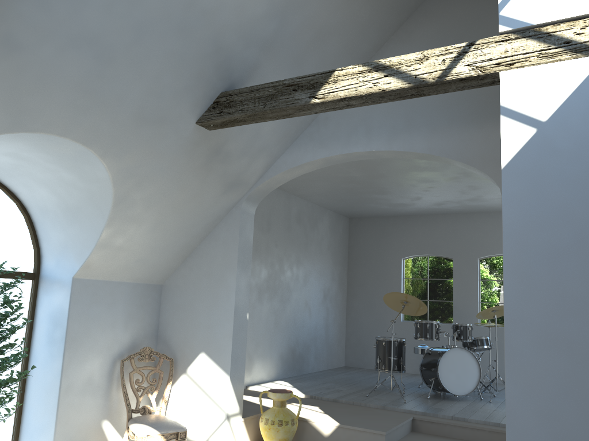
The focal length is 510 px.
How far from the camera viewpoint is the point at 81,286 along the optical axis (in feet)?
15.9

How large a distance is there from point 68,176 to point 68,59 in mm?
1366

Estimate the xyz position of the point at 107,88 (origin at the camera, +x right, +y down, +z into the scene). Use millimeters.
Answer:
(-1277, -900, 3479)

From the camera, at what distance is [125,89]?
11.7ft

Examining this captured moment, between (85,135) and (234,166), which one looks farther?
(234,166)

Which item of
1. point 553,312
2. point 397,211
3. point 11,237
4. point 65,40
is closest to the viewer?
point 553,312

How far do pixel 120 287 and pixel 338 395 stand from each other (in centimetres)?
318

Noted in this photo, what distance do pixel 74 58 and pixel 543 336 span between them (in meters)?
3.18

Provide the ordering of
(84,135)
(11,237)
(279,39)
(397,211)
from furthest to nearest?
(397,211)
(11,237)
(279,39)
(84,135)

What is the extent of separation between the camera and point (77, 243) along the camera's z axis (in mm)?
4724

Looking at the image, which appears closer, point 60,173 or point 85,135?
point 85,135

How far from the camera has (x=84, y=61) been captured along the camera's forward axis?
3.24 m

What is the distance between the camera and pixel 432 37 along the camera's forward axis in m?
4.64

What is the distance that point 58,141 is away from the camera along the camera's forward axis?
366cm

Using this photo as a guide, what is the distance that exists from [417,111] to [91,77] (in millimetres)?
2742

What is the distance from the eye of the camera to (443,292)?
938 centimetres

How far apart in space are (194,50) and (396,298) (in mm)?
4628

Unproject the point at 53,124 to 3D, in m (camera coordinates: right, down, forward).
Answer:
(-1.63, -0.65, 3.45)

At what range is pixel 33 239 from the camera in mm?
4978

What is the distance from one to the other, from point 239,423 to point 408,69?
383cm

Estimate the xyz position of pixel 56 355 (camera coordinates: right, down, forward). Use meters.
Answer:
(-2.19, 1.24, 4.69)

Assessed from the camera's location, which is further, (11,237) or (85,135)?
(11,237)

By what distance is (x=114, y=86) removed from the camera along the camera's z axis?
3497 mm
